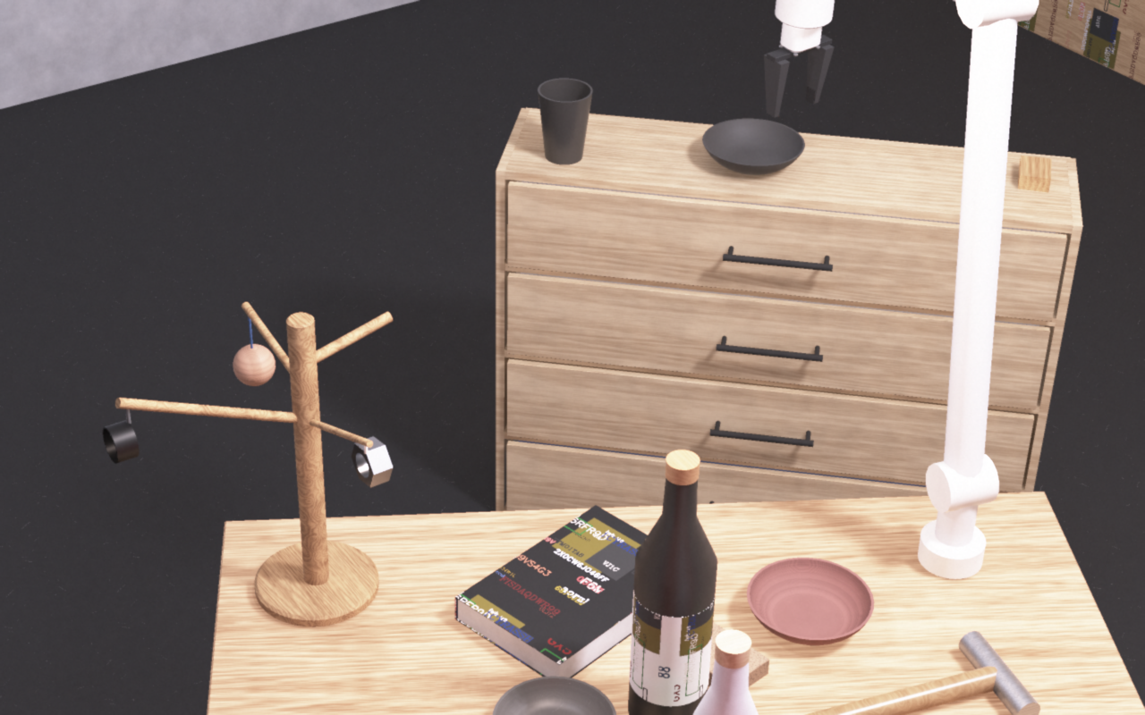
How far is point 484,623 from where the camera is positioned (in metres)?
2.017

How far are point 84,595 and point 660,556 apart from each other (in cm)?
171.6

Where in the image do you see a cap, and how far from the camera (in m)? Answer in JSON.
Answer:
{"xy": [121, 441], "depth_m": 1.832}

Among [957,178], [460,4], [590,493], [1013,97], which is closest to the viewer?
[957,178]

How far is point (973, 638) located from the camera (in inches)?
78.80

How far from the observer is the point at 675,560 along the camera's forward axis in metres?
1.807

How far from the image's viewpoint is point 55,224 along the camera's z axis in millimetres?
4274

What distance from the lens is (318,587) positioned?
2.064 meters

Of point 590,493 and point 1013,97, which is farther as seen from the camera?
point 1013,97

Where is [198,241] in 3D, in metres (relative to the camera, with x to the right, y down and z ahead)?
(-0.790, -0.244, 4.227)

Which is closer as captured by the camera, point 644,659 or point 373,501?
point 644,659

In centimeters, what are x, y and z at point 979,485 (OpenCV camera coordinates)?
(42.0, 13.2, 206.3)

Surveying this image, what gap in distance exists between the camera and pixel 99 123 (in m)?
4.668

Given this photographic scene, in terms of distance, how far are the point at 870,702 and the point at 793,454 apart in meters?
1.376

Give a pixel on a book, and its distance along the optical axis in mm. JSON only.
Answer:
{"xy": [560, 596], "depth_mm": 2035}

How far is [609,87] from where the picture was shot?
4.889m

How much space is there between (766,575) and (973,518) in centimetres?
22.6

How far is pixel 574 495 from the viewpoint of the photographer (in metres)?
3.405

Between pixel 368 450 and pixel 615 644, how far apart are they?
1.137 feet
